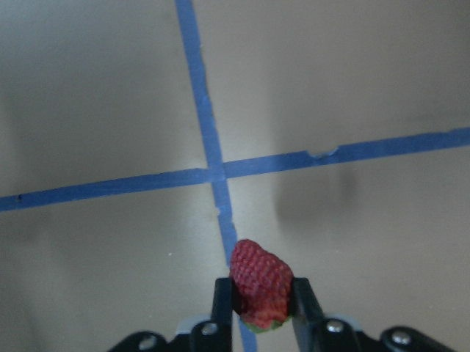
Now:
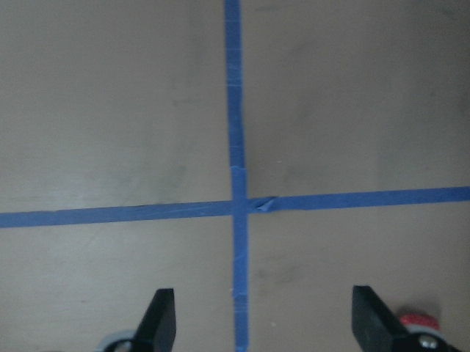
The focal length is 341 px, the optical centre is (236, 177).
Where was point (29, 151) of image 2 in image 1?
[416, 59]
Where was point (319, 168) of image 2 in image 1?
out of view
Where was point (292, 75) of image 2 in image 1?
out of view
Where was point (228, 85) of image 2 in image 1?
out of view
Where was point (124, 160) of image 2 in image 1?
out of view
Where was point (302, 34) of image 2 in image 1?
out of view
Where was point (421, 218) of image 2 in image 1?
out of view
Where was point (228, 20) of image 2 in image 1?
out of view
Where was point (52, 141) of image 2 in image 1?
[448, 42]
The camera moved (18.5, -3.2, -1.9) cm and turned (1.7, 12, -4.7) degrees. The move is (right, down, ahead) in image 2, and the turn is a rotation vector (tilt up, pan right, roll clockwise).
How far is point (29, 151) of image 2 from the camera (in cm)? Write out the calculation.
In image 1: (416, 59)
Lens distortion: small
With the camera's turn undone = (416, 59) rotated by (-1.7, -12, 4.7) degrees = (339, 90)
Shift in x = 339 - 29 = 310 px
Pixels from centre = 339 - 236 = 103 px
Depth = (focal length * move right - pixels from centre * move ahead) / shift = (341 * 18.5 - 103 * (-1.9)) / 310 = (6308.5 - (-195.7)) / 310 = 6504.2 / 310 = 21.0 cm
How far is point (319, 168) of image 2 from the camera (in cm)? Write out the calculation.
In image 1: out of view, so can't triangulate
Depth ≈ 21.8 cm
